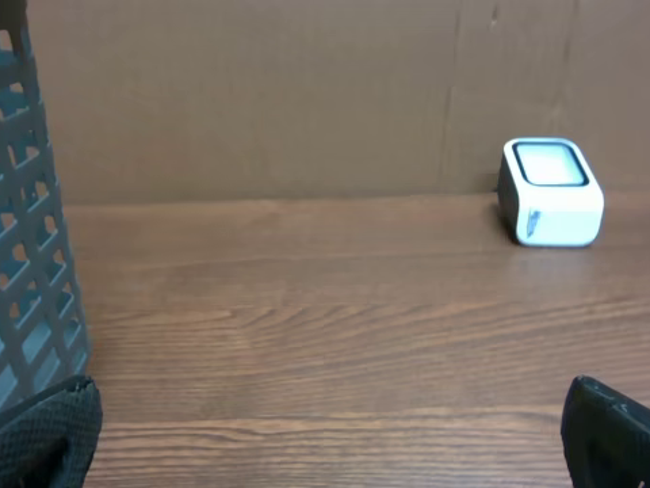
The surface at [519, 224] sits 48.5 cm from the camera.
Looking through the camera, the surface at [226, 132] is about 60.0 cm away.
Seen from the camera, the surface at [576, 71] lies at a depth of 56.4 cm.
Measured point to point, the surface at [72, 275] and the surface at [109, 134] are 39.7 cm apart.
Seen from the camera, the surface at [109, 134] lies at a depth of 60.1 cm.
